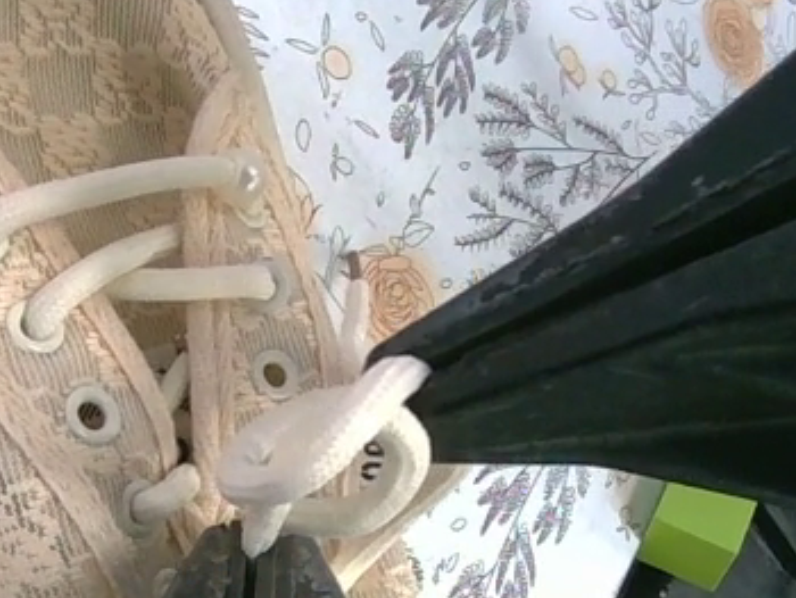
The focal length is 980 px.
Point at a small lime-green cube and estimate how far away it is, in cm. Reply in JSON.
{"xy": [697, 528], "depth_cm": 28.9}
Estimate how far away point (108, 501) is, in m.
0.138
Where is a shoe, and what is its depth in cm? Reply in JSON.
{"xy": [21, 221], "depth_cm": 14.2}
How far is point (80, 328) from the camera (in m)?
0.146
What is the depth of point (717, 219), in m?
0.100
